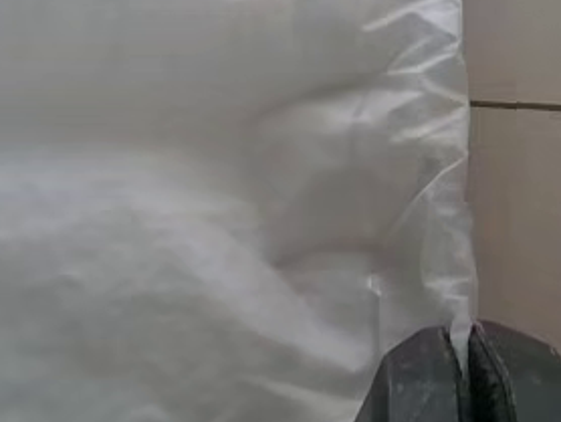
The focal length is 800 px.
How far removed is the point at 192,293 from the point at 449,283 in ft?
0.119

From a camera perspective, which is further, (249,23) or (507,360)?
(249,23)

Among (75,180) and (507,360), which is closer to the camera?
(507,360)

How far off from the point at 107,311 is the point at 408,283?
0.139 ft

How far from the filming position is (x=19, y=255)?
0.408 ft

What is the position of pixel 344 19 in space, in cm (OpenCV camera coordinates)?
(1.1, -3.2, 13.9)

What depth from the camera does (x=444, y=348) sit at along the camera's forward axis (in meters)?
0.092

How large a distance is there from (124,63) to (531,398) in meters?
0.098

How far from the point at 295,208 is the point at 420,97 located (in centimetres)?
2.7

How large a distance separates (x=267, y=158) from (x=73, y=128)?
35 mm

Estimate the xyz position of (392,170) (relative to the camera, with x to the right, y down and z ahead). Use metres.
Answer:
(0.017, -0.006, 0.121)

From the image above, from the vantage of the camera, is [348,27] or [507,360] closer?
[507,360]

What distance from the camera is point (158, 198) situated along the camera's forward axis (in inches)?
5.04

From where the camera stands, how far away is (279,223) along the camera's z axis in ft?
0.405

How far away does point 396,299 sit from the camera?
4.35 inches

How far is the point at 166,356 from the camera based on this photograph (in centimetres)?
11.0

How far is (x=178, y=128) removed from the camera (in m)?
0.137

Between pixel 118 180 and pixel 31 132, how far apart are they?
0.022 meters

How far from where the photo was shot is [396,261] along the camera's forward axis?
4.48 inches

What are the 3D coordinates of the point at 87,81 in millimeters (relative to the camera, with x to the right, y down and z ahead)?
(-33, -22, 146)

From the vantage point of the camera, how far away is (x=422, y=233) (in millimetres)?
113
